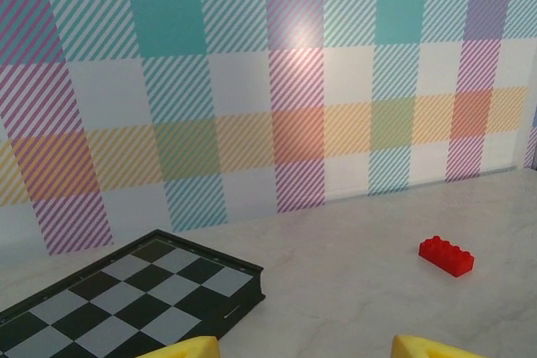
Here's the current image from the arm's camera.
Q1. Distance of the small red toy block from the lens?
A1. Approximately 51.0 centimeters

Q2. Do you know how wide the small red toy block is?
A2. Approximately 3.4 centimeters

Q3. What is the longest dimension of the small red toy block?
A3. Approximately 6.8 centimeters

